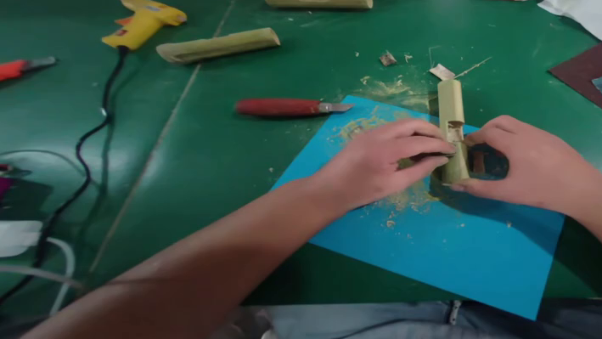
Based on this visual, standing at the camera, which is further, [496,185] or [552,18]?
[552,18]

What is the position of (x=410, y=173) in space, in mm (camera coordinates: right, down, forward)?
(84, 7, 229)

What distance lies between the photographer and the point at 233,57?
0.451 meters

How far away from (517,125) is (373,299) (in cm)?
38.3

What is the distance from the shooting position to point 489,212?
9.09 inches

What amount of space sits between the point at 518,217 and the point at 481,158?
8.8 cm

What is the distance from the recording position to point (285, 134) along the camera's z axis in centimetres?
36.8

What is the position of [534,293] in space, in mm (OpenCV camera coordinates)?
(186, 153, 195)

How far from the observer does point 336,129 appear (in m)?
0.340

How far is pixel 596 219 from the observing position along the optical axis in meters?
0.138

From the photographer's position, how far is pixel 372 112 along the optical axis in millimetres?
326

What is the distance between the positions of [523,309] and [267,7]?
612 mm

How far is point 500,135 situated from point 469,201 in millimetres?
98

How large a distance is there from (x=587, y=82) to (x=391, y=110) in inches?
9.98

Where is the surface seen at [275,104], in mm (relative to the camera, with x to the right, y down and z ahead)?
(-30, -99, 362)

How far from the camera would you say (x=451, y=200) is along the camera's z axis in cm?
25.4

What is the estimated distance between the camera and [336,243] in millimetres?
296

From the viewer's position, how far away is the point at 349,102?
1.128ft

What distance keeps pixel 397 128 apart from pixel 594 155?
220mm
